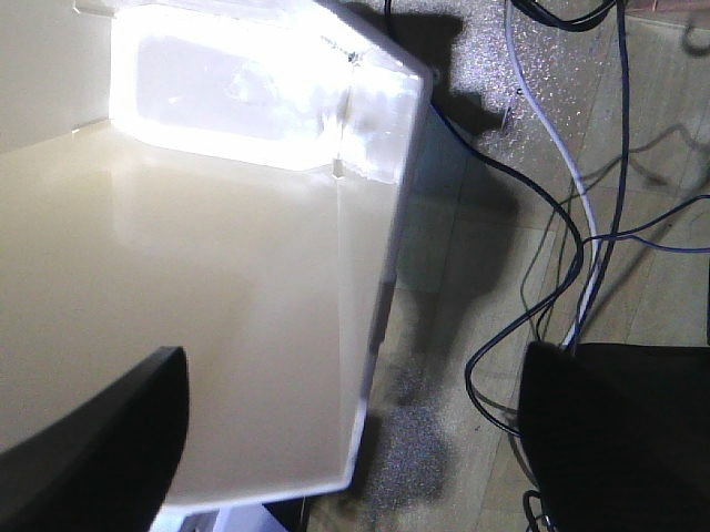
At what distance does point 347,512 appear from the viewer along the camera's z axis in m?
0.805

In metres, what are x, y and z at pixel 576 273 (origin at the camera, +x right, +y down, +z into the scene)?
(0.267, 0.030, 0.672)

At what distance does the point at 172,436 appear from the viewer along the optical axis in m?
0.096

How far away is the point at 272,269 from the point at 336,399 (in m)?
0.116

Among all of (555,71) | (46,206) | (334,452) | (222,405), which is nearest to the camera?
(334,452)

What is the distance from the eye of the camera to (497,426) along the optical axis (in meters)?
0.746

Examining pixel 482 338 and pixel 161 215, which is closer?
pixel 161 215

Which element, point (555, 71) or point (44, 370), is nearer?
point (44, 370)

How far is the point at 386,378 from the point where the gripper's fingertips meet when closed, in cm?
62.4

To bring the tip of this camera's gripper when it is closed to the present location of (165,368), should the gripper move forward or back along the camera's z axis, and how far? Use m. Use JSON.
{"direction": "back", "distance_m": 0.022}

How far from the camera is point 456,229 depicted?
0.657 meters

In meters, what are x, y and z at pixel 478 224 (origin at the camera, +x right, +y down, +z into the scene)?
(0.145, -0.028, 0.655)

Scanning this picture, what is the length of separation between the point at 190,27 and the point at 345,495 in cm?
65.3

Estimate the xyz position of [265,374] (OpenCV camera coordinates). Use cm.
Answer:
(-4.3, 6.0, 26.3)

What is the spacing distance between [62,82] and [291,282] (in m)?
0.320

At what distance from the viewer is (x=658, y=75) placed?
0.603 meters

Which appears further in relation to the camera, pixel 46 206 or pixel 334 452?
pixel 46 206

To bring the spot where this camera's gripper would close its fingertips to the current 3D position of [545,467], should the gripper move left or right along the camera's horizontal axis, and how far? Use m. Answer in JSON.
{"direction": "right", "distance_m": 0.034}

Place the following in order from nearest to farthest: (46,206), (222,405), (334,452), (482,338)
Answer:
1. (334,452)
2. (222,405)
3. (46,206)
4. (482,338)

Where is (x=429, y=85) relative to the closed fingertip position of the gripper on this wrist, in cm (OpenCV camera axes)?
(3.1, -9.9, 11.5)

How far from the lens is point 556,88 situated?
1.978 ft

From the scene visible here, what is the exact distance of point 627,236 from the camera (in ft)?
2.163

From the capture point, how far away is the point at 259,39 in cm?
59.4

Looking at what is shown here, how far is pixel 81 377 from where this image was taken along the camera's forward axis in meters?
0.271

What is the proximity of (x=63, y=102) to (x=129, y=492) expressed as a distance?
0.526 meters

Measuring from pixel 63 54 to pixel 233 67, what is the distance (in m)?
0.170
